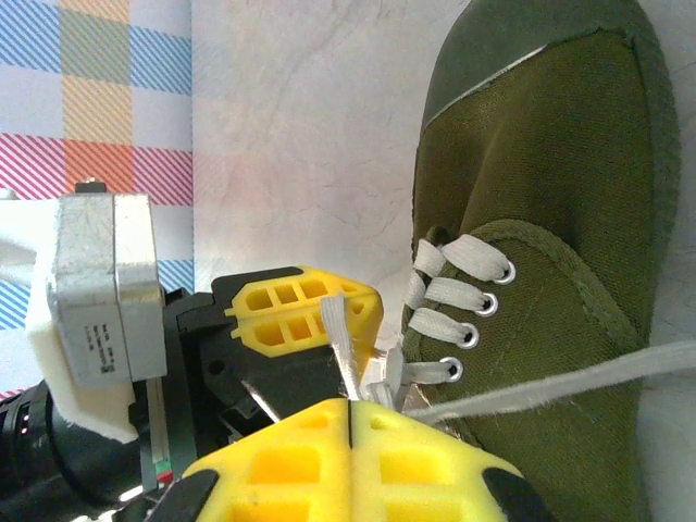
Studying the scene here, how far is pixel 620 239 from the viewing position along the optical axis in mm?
120

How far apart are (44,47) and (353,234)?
56.2cm

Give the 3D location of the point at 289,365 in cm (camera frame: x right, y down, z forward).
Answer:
(-1.9, 3.7, 15.3)

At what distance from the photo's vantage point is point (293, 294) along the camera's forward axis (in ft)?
0.599

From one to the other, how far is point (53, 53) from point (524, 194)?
68.3 centimetres

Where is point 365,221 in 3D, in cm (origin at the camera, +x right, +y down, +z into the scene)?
(1.5, -2.7, 28.2)

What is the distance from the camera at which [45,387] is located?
0.559 feet

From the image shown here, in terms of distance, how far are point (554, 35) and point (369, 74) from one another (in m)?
0.157

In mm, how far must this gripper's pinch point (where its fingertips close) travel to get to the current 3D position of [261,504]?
37

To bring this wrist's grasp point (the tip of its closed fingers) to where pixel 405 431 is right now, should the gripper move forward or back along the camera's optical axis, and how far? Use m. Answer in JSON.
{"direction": "back", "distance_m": 0.017}

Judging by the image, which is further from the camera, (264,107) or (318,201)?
(264,107)

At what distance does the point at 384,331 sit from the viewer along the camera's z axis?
0.888 ft

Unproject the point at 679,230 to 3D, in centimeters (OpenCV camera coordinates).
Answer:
(11.1, -1.1, 13.9)

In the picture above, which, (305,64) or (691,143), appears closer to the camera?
(691,143)

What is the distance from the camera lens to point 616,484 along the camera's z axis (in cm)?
11.7

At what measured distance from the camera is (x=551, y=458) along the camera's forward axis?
12.1 cm

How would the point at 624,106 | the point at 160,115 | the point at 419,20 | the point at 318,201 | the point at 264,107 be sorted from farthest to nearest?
the point at 160,115
the point at 264,107
the point at 318,201
the point at 419,20
the point at 624,106

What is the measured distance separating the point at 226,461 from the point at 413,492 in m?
0.029

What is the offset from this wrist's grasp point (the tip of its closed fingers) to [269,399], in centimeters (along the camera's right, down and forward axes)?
(-2.8, 1.3, 5.8)

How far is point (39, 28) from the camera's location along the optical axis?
0.565 metres

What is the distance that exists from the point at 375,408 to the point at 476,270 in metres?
0.070

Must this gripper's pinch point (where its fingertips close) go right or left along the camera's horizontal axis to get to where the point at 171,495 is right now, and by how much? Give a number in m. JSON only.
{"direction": "left", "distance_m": 0.025}

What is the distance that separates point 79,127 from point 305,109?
1.419ft

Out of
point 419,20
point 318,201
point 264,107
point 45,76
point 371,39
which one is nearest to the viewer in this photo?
point 419,20

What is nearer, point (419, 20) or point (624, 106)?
point (624, 106)

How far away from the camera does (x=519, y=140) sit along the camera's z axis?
0.456ft

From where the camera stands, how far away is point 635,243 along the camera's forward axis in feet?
0.388
